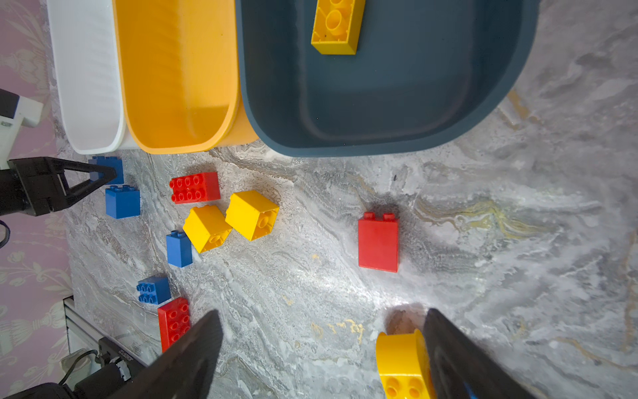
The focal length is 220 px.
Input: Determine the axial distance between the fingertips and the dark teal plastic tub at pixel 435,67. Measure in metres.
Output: about 0.119 metres
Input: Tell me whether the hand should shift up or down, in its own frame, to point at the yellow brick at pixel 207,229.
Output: down
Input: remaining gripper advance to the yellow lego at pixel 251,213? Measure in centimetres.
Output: about 12.6 centimetres
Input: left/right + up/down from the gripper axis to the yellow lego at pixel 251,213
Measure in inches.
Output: 2.6 inches to the left, 1.1 inches down
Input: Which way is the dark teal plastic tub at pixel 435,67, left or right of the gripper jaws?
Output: right
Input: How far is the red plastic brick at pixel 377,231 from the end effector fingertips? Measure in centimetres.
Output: about 10.1 centimetres
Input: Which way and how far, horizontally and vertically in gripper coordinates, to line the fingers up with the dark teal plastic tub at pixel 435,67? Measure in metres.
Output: 0.084 metres to the right, 0.091 metres up
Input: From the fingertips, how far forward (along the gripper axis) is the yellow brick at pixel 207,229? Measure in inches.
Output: about 5.8 inches
